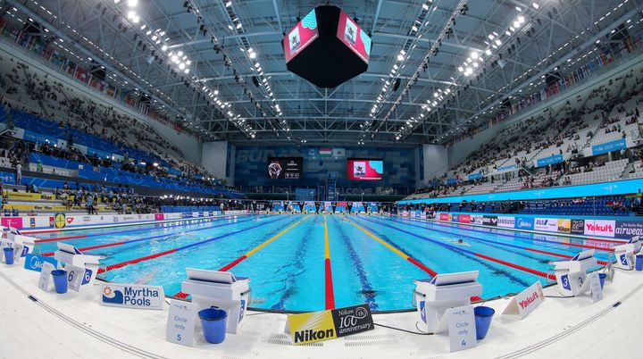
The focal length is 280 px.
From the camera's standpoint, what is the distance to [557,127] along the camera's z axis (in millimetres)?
23094

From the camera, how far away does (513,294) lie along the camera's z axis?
3.65 meters

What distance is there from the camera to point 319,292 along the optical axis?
404 centimetres

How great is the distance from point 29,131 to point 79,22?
6.90m

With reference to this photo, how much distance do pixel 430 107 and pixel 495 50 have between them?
830 cm

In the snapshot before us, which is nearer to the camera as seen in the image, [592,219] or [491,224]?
[592,219]

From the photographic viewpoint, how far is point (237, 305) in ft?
8.05

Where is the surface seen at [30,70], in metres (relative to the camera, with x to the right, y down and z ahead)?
(-18.87, -7.04, 18.06)

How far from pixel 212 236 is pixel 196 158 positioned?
104 feet

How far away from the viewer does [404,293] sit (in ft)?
13.1

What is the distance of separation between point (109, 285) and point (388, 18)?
58.3 ft

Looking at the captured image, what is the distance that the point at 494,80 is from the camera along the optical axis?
23.7 metres

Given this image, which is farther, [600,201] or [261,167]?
[261,167]

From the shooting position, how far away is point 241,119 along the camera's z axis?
2925cm

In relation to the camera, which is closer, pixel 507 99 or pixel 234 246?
pixel 234 246

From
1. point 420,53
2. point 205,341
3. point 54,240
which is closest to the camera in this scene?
point 205,341

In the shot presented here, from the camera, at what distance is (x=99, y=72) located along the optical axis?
2233 centimetres

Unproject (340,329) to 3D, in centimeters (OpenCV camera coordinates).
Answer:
(17, 132, 244)

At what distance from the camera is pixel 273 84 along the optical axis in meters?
24.2

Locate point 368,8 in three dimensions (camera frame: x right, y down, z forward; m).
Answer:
(2.52, -9.20, 14.98)

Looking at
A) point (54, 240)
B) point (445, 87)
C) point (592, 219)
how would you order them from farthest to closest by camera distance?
point (445, 87), point (592, 219), point (54, 240)

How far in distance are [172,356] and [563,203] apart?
1936cm

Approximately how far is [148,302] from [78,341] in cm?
78
